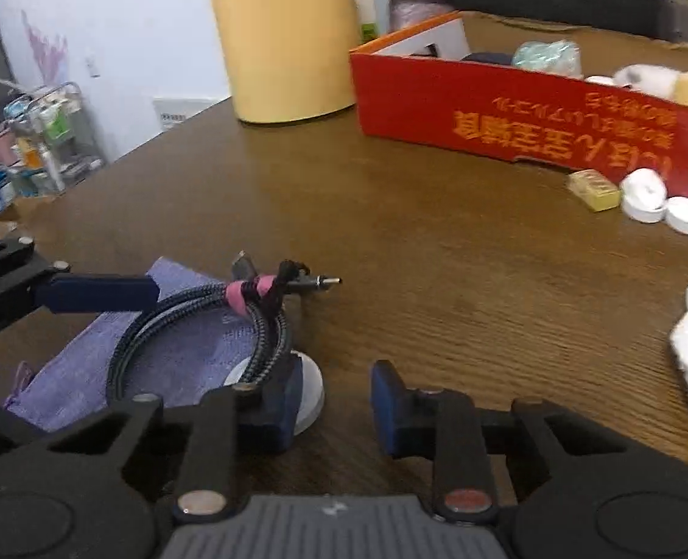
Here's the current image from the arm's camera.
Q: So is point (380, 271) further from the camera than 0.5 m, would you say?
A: No.
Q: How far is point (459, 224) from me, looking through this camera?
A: 24.9 cm or so.
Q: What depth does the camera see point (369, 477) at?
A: 14.7 cm.
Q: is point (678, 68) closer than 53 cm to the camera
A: Yes.
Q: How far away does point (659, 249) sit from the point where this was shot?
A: The camera is 20.7 cm from point (659, 249).
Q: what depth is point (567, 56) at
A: It's 33.2 cm away.
